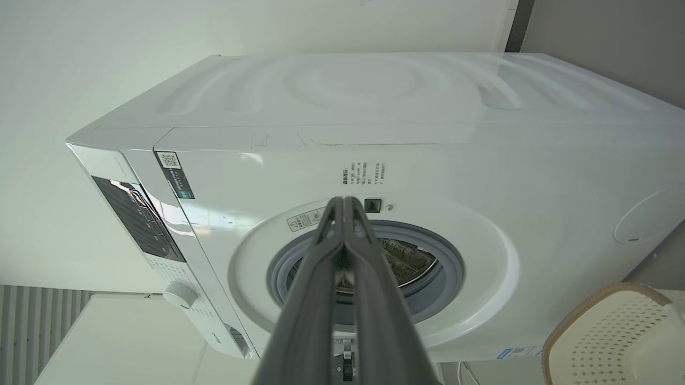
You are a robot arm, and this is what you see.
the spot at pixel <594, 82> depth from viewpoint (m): 0.47
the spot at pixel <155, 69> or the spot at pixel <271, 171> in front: spot at pixel <271, 171>
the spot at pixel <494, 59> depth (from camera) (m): 0.62
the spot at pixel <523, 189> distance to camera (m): 0.31
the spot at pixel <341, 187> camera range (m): 0.31
